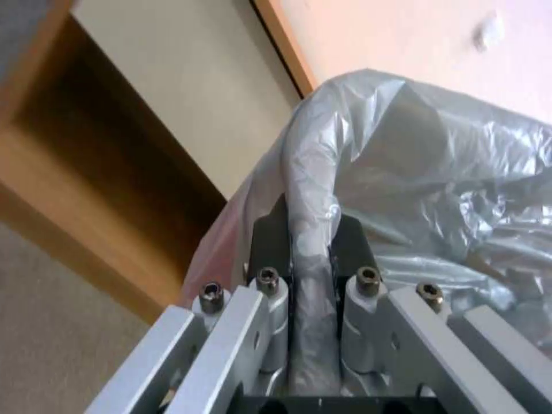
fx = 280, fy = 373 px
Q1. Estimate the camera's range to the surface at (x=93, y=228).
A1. 43.9 centimetres

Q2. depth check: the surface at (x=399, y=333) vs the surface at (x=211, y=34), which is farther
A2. the surface at (x=211, y=34)

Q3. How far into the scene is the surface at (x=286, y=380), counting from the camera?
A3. 10.1 centimetres

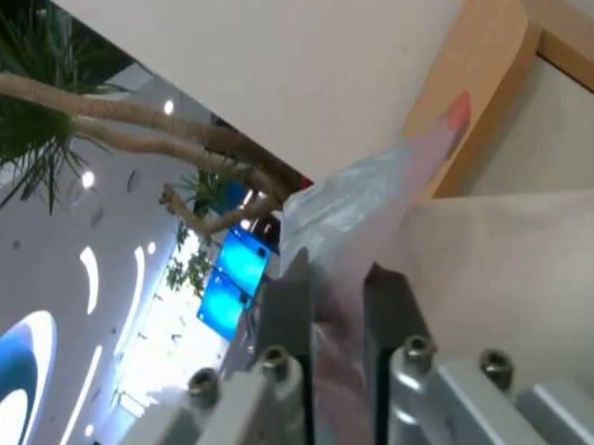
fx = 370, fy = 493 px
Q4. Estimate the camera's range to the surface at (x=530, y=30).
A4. 29.5 centimetres

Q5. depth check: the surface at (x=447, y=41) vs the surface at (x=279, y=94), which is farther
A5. the surface at (x=279, y=94)

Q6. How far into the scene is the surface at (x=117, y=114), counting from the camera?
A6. 111.8 centimetres

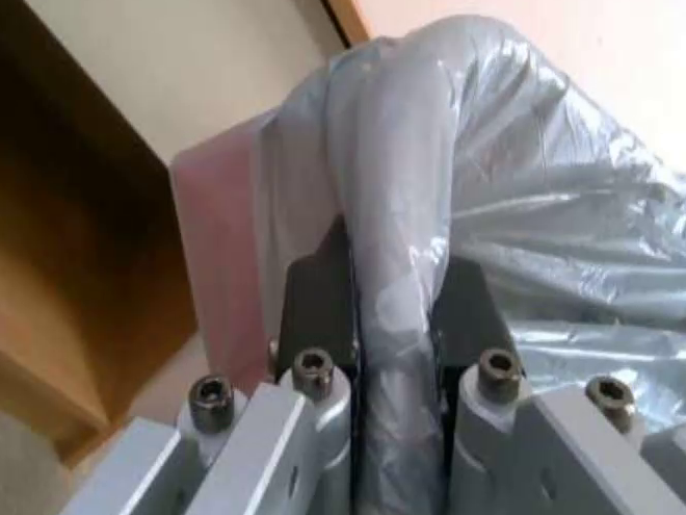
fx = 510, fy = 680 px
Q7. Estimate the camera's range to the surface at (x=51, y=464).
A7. 50.4 centimetres

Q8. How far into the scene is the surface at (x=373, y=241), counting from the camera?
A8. 10.9 centimetres

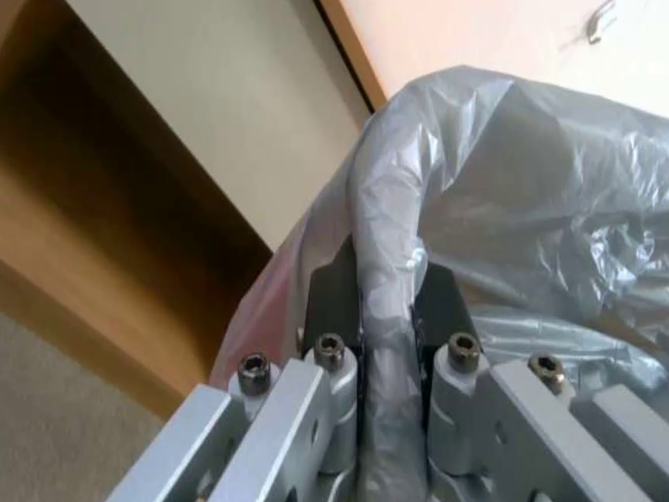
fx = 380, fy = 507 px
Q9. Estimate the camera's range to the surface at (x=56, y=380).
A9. 42.9 centimetres

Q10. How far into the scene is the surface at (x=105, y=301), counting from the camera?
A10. 44.9 centimetres

